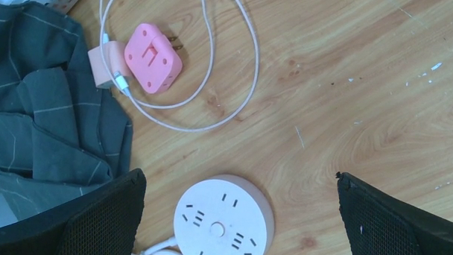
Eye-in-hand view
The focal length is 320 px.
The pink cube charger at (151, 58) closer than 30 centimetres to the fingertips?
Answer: yes
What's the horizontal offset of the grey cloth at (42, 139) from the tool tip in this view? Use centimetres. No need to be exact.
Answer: Something like 20 centimetres to the left.
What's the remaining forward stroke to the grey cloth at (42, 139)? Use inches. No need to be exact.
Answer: About 5 inches along the axis.
